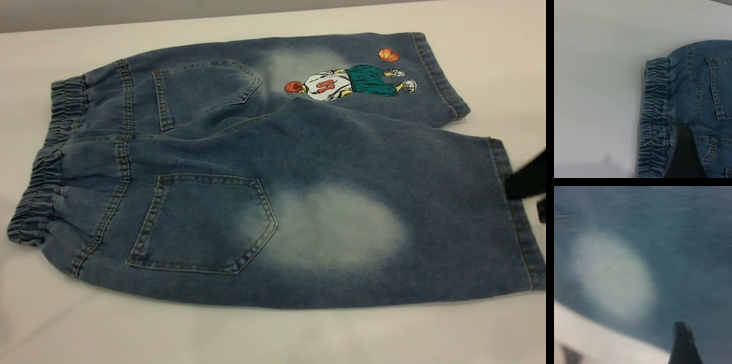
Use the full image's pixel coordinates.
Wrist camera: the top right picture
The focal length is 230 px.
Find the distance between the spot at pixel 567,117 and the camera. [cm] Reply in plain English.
The spot at pixel 567,117 has a depth from the camera of 35.3 centimeters.
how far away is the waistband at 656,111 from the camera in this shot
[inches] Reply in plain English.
The distance from the camera to the waistband at 656,111 is 14.0 inches.
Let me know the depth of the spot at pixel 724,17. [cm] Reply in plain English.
The camera is separated from the spot at pixel 724,17 by 50.0 centimeters.
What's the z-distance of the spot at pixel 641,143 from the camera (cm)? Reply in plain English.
The camera is separated from the spot at pixel 641,143 by 33.6 centimeters.
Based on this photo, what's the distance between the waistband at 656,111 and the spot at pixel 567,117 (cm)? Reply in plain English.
The spot at pixel 567,117 lies at a distance from the waistband at 656,111 of about 13.7 centimeters.
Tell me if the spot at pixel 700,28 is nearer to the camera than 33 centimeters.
No
